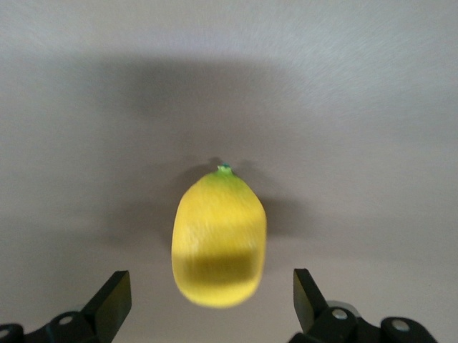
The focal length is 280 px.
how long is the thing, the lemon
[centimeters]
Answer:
9.1 cm.
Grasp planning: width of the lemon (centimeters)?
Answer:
5.5 cm.
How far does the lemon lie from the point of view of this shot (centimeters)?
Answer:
15.3 cm.
